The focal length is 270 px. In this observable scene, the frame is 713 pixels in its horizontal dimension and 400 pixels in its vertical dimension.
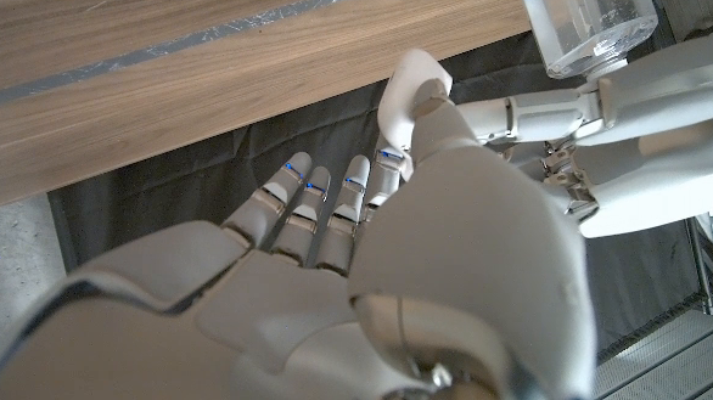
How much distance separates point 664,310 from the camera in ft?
2.715

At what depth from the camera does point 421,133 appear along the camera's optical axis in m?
0.092

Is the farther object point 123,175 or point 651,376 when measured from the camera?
point 651,376

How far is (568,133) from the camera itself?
132mm

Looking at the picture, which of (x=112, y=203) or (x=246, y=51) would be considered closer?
(x=246, y=51)

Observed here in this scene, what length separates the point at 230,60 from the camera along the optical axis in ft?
1.205

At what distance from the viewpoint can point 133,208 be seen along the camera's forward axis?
1.779ft

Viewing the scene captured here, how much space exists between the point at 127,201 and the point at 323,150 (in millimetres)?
410

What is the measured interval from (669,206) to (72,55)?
485mm

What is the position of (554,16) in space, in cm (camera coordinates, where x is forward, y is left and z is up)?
(29.2, -20.6, 17.7)

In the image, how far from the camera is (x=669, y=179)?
0.451 feet

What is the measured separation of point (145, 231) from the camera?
0.540 m

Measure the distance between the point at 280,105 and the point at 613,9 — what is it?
0.478 meters

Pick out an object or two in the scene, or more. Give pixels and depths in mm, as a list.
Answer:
- bottle (590, 26): 269 mm

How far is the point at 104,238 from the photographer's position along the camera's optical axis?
53.1 centimetres

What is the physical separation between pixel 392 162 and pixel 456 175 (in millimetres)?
78

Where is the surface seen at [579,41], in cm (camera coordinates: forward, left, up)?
(27.7, -22.1, 14.4)

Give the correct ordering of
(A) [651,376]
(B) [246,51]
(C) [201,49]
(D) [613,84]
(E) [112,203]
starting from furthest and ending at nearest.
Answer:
1. (A) [651,376]
2. (E) [112,203]
3. (B) [246,51]
4. (C) [201,49]
5. (D) [613,84]
